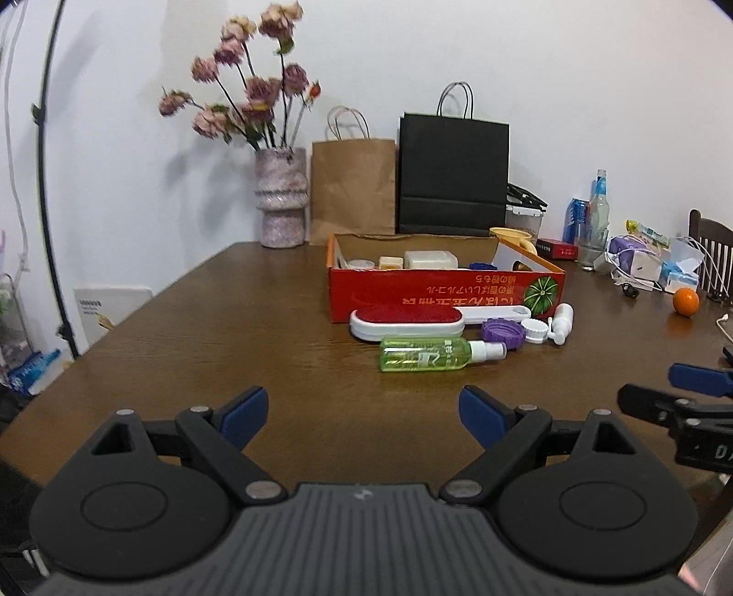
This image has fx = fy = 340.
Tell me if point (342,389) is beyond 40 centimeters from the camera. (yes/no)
no

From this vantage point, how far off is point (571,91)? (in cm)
roughly 70.2 centimeters

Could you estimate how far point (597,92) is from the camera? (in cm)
roughly 69.1 centimeters

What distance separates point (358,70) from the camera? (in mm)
roughly 728 millimeters

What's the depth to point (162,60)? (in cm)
roughly 69.1 centimeters

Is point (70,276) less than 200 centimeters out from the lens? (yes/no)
yes

